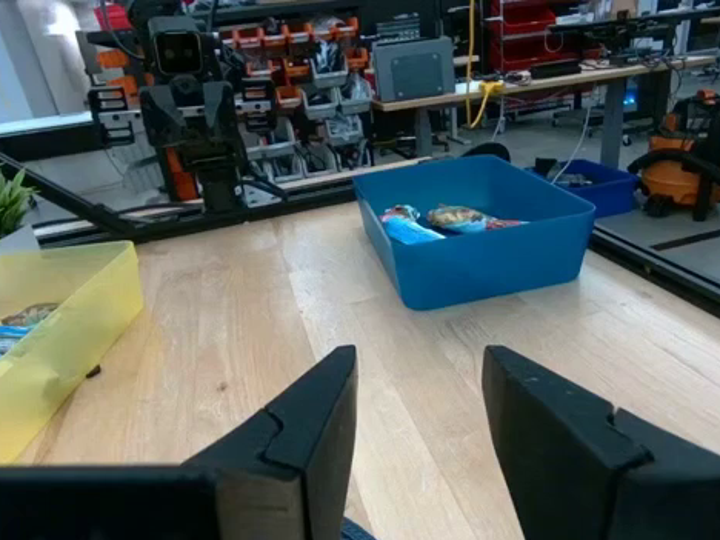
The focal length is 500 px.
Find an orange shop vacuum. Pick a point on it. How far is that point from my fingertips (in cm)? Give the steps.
Where the fingertips would meet: pixel (420, 364), depth ≈ 10.9 cm
Orange shop vacuum: pixel (690, 168), depth ≈ 233.8 cm
Ahead = object depth - fingertip depth = 233.8 - 10.9 = 222.9 cm
Right of the fingertips ≈ 148.9 cm
Down from the fingertips ≈ -53.9 cm
Total distance = √(ahead² + right² + down²) = √(222.9² + 148.9² + (-53.9)²) = 273.4 cm
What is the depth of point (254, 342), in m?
0.44
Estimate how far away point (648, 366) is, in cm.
34.4
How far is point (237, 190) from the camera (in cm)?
73.6
